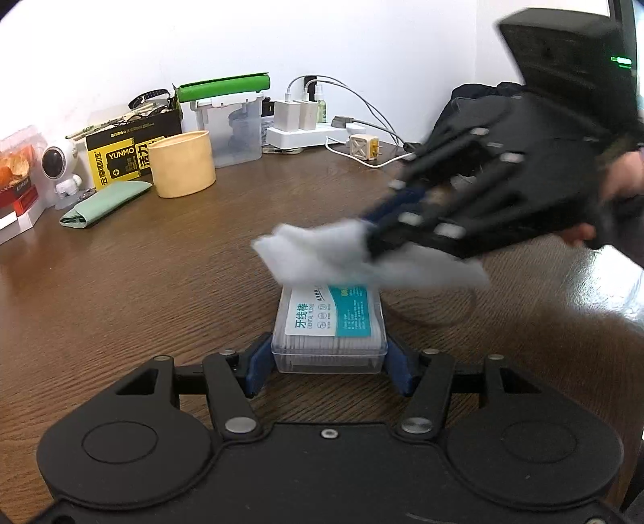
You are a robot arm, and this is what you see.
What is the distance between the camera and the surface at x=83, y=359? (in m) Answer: 0.144 metres
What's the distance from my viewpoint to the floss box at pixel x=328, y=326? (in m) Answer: 0.133 metres
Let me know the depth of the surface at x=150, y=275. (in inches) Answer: 8.7 inches
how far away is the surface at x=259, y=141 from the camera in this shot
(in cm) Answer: 47.7 centimetres
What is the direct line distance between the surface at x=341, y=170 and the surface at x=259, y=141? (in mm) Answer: 164 millimetres
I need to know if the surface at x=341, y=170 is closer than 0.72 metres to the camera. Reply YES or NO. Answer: YES
